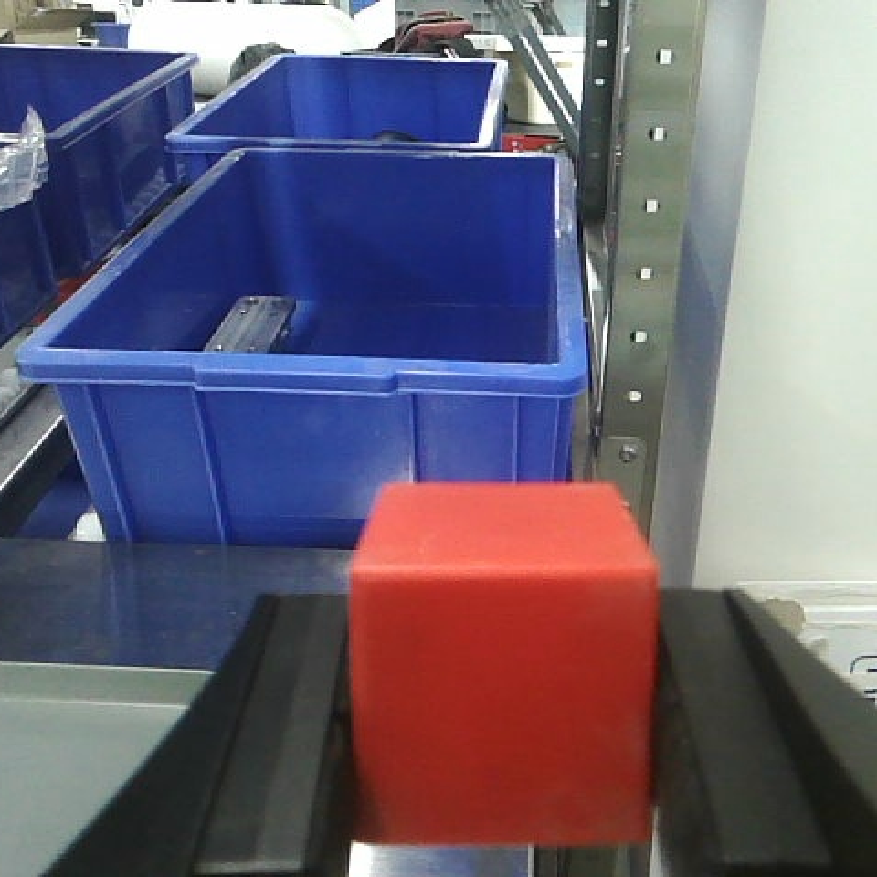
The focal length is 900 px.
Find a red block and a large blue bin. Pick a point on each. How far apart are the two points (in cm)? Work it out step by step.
Red block: at (505, 611), depth ≈ 8.9 cm
Large blue bin: at (329, 101), depth ≈ 128.7 cm
Difference across the image ≈ 51.7 cm
Depth difference = 128.7 - 8.9 = 119.8 cm
Distance = sqrt(difference across the image^2 + depth difference^2) = sqrt(51.7^2 + 119.8^2) = 130.5 cm
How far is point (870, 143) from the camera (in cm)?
67.4
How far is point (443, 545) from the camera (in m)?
0.092
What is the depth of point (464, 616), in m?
0.089
